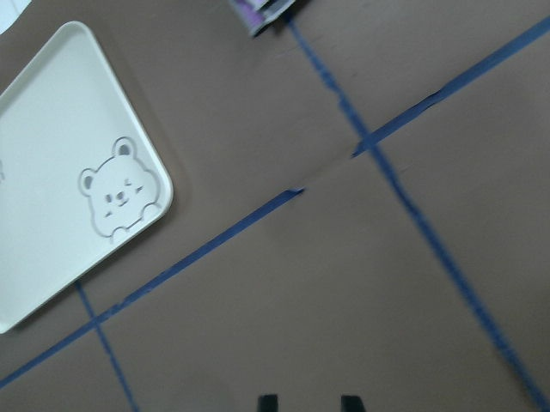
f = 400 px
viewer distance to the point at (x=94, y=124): 0.47 m
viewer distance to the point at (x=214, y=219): 0.41 m
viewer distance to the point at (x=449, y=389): 0.33 m
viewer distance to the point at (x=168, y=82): 0.43 m
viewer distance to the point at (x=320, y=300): 0.37 m
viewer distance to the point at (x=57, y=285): 0.50 m
